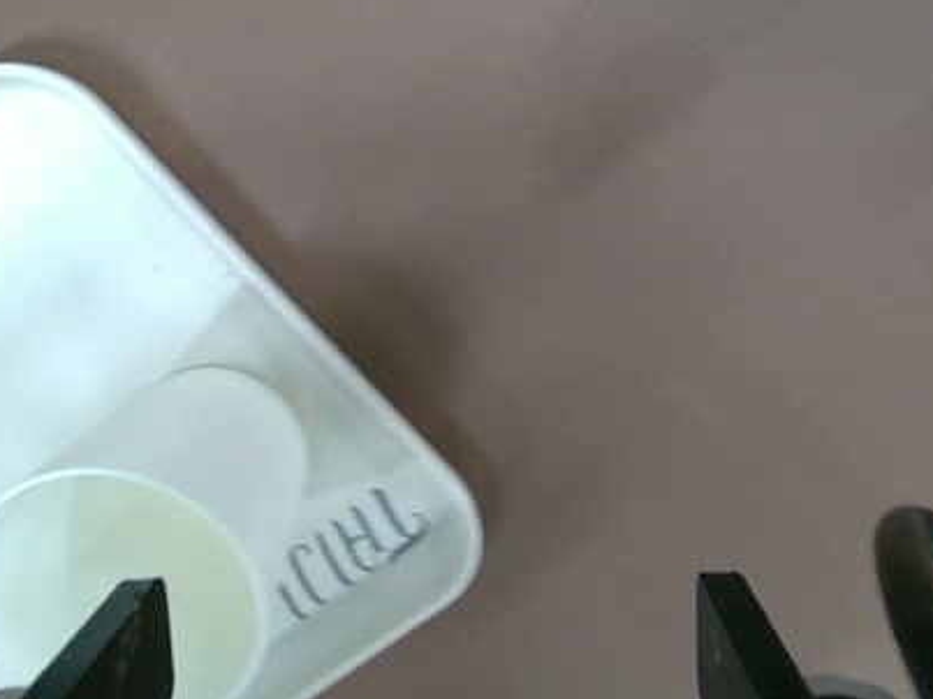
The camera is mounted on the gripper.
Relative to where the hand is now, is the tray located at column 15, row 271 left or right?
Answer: My answer: left.
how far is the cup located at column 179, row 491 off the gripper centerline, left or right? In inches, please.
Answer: 2.5 in left.
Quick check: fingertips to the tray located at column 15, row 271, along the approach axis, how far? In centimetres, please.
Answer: 12.1 cm or so.
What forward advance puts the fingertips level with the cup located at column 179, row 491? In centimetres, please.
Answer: It's 5.2 cm.
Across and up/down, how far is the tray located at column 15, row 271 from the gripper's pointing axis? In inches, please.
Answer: Go 5.4 in left and 1.7 in up.
